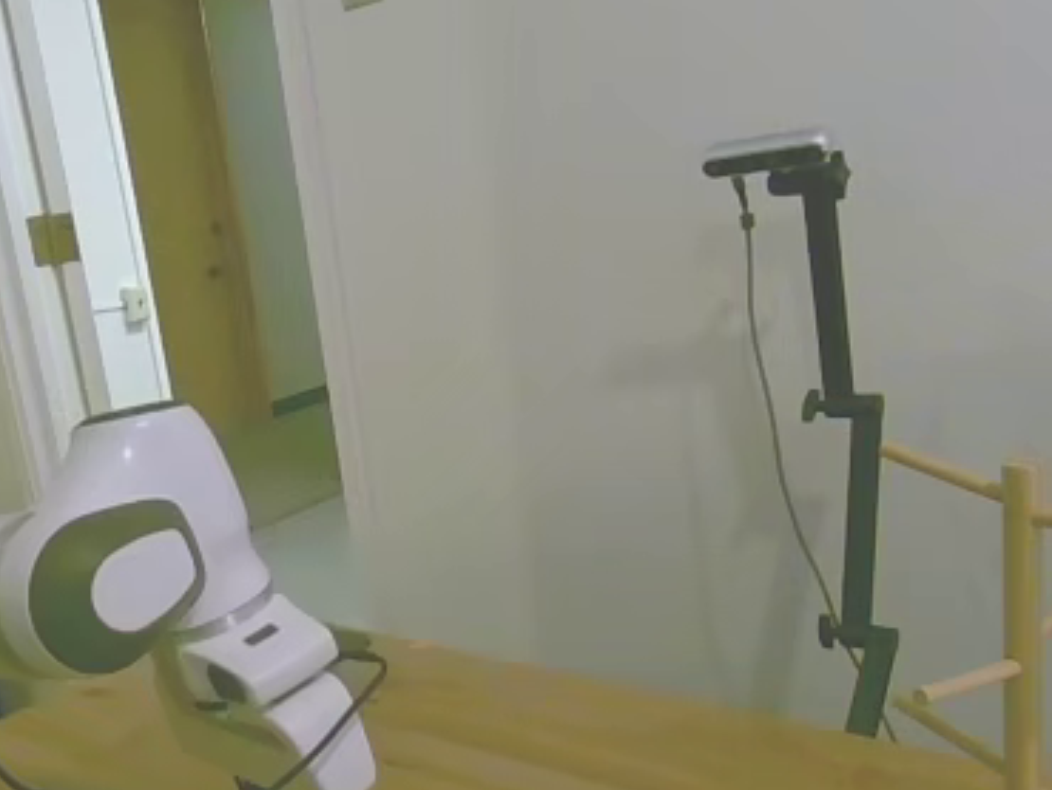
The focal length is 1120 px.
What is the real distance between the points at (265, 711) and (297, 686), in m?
0.023
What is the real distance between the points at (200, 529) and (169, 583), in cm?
5.1
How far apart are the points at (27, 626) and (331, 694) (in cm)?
17.8
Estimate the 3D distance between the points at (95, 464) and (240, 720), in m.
0.193
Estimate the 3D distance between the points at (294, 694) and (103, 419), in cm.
19.4
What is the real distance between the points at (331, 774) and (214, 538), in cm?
15.3
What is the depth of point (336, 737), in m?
0.650
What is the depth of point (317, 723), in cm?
64.5
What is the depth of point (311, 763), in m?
0.640
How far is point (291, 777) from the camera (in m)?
0.676
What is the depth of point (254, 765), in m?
0.712
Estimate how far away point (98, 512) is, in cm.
59.9
